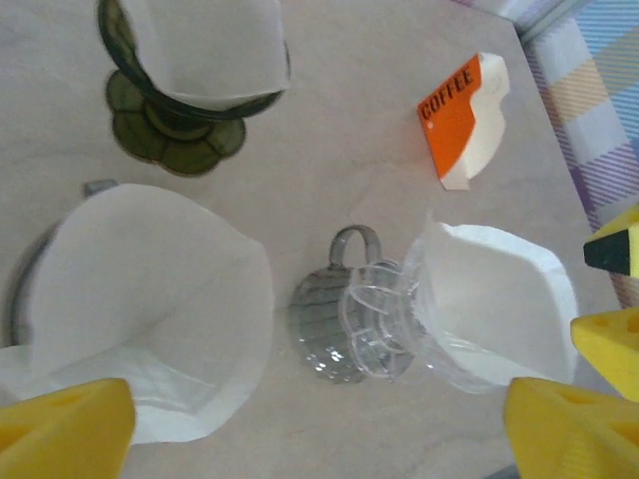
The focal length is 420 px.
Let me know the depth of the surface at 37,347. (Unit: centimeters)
13.7
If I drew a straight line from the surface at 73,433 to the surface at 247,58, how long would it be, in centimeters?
21.0
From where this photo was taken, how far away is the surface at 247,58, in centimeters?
23.1
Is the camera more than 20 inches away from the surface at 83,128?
No.
